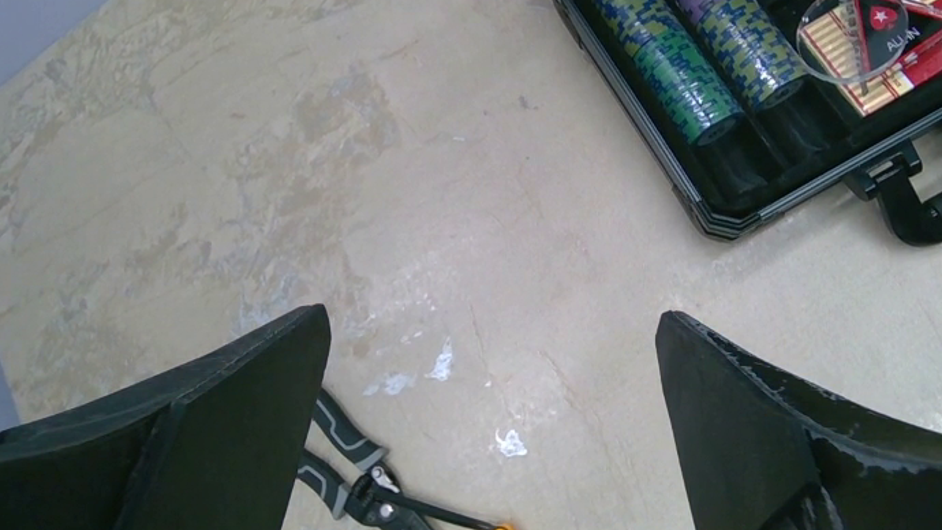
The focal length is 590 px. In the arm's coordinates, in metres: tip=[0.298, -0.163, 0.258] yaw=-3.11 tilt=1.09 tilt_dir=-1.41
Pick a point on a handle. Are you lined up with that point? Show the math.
Handle: at (358, 448)
Spot straight below the gripper: (597, 346)
Gap right in the image ≈ -0.162 m
Gap up in the image ≈ -0.069 m
Image right, in the arm's axes = (cos(yaw), sin(yaw)) = (cos(-3.11), sin(-3.11)) = (-1.000, -0.032)
Image up, in the arm's axes = (-sin(yaw), cos(yaw)) = (0.032, -1.000)
Move = gap right × image right + gap up × image up = -0.162 × (-1.000, -0.032) + (-0.069) × (0.032, -1.000) = (0.160, 0.074) m
Goal = tip + move = (0.298, -0.163) + (0.160, 0.074) = (0.458, -0.089) m
Length of the move = √(0.160² + 0.074²) = 0.176 m
Lined up (within 0.02 m)? 0.176 ≥ 0.02, so no
